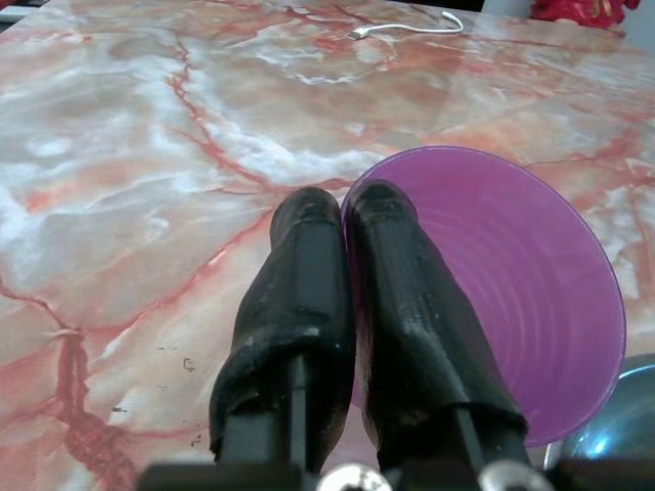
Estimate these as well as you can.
How far is the surface at [188, 270] away from the purple bowl seen at [512, 277]? Tell me briefly. -> Best guess: 6.4 inches.
Estimate the distance that separates the surface at [321, 165] and the surface at [377, 139]. Tell me briefly. -> Approximately 2.6 inches.
How much distance separates the camera from the surface at [637, 207]? Tell me briefly. -> 13.0 inches.
Camera-to-purple bowl seen at [512, 277] range? Answer in a sentence. -> That's 5.6 inches.
how much farther is the surface at [539, 65] compared to the surface at [188, 270]
Tell me briefly. -> Estimated 12.8 inches.
Find the distance between the surface at [46, 192] and the camera. Tell me briefly. -> Close to 10.2 inches.
